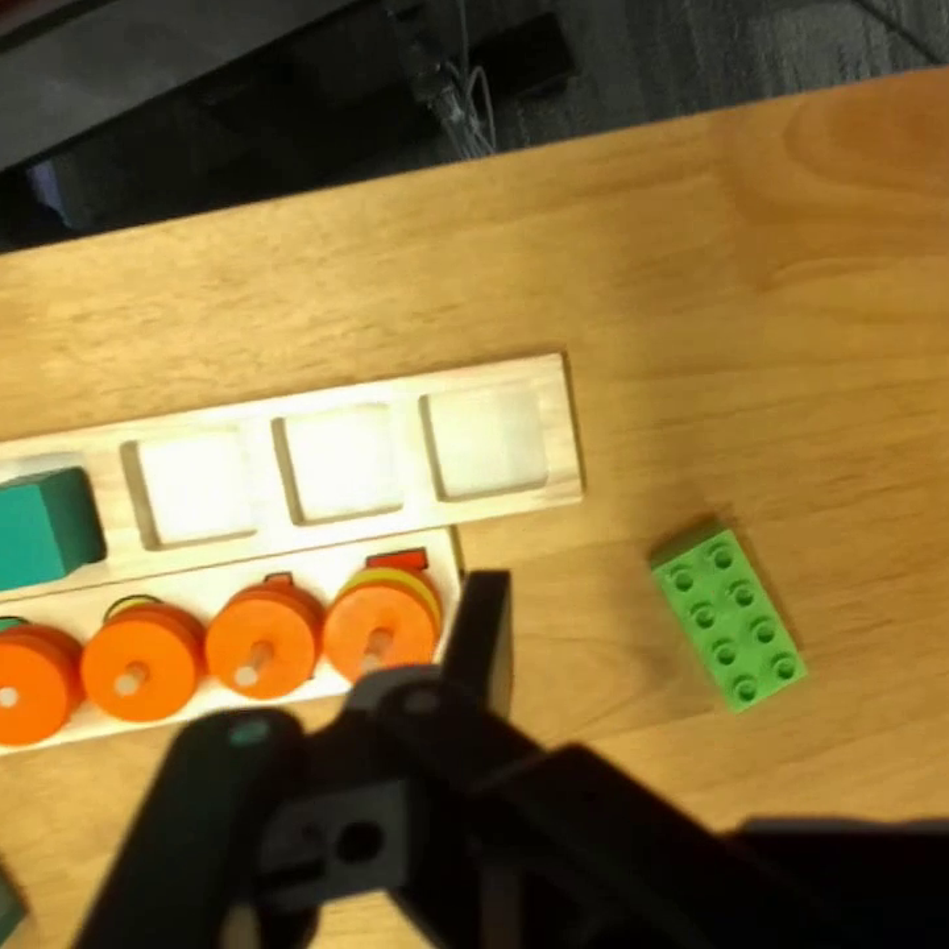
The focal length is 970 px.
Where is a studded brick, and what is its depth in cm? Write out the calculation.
Pixel: (728, 618)
Endpoints: (684, 537), (772, 695)
Size in the image = √((772 − 684)² + (695 − 537)²) = 181 px
Real size ≈ 6.7 cm
Depth = focal length × real size ÷ size in the image = 970 × 6.7 ÷ 181 = 35.9 cm
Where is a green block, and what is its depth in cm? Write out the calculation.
Pixel: (30, 530)
Endpoints: (22, 477), (49, 580)
Size in the image = √((49 − 22)² + (580 − 477)²) = 106 px
Real size ≈ 3.4 cm
Depth = focal length × real size ÷ size in the image = 970 × 3.4 ÷ 106 = 31.1 cm
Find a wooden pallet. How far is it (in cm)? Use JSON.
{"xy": [339, 460], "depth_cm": 34.1}
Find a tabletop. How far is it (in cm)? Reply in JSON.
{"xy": [863, 290], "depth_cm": 35.2}
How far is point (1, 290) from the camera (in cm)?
32.4
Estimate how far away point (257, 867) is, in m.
0.091
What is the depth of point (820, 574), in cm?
36.9
